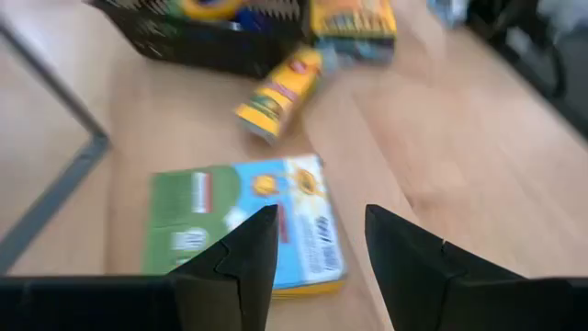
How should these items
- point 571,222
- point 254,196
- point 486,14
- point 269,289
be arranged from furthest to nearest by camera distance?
point 486,14
point 571,222
point 254,196
point 269,289

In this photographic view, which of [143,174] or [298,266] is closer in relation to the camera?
[298,266]

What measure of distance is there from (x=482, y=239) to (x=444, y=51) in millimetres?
182

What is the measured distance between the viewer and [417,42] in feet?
0.926

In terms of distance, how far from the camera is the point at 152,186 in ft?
0.550

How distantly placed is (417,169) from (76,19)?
35.5 centimetres

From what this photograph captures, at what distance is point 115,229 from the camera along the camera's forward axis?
0.183m

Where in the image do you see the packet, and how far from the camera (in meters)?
[310,222], 0.157 meters

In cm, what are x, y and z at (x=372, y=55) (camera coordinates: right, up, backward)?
(6.5, 9.6, -25.4)

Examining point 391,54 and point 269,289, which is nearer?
point 269,289

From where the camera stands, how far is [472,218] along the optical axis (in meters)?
0.187

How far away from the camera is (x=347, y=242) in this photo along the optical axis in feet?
0.586

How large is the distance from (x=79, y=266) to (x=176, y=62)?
170mm

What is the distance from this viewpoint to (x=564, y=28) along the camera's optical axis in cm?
24.7

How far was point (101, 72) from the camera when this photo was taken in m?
0.258

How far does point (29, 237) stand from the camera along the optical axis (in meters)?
0.177

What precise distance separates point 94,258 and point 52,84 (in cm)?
10.7

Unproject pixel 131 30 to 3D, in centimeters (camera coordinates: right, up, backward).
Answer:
(-12.7, 10.6, -22.7)
